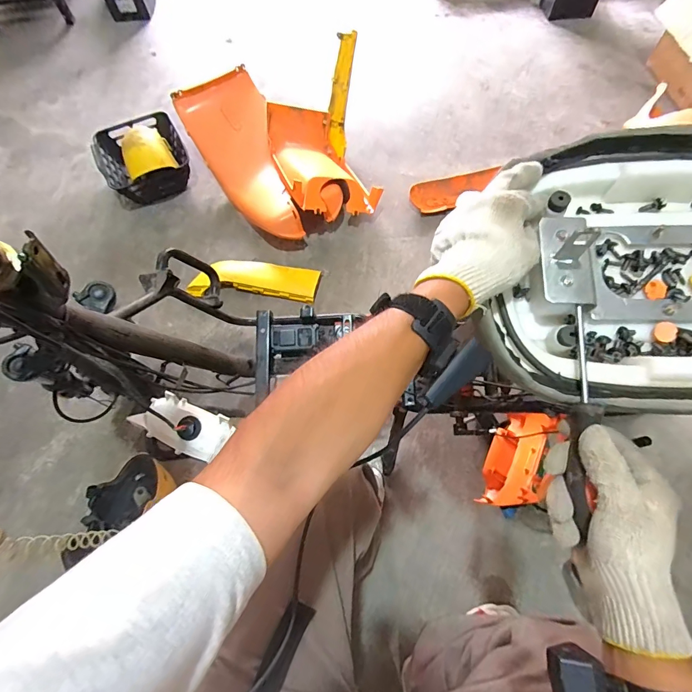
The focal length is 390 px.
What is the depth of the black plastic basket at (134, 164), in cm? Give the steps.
Opposite edges: (101, 175), (185, 146)
Real span ≈ 30.6 cm
Span in the image = √((185 - 101)² + (175 - 146)²) = 89 px
Depth = focal length · real span / span in the image = 390 · 30.6 / 89 = 134.1 cm
